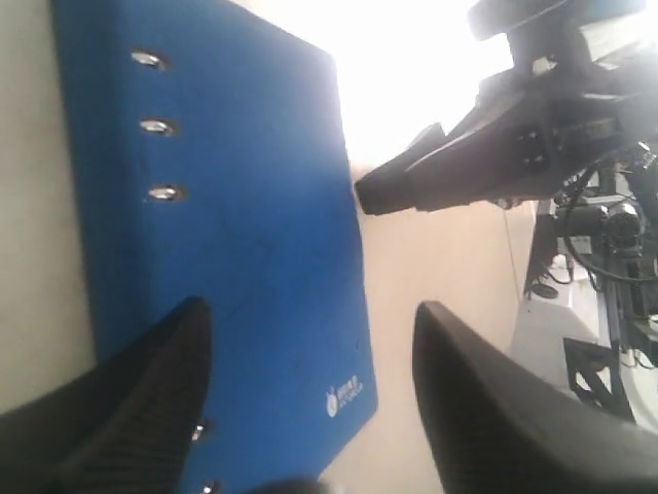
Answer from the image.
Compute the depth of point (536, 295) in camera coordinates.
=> 1341 mm.
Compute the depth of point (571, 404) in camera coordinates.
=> 81 mm.
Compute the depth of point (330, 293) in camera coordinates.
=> 226 mm.
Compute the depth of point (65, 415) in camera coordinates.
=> 74 mm.
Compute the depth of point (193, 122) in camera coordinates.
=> 163 mm.
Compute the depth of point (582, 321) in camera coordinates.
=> 1325 mm.
